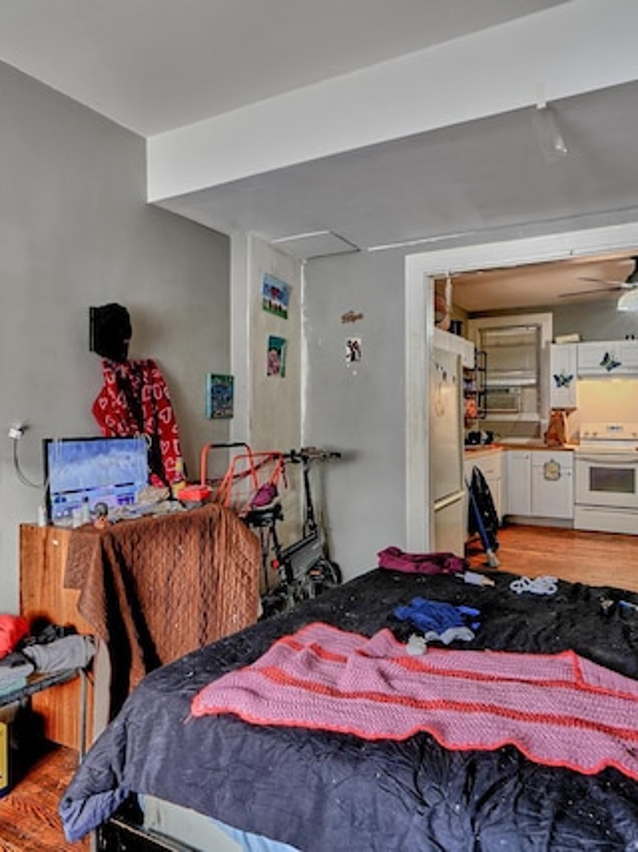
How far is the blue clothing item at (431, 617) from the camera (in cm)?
195.8
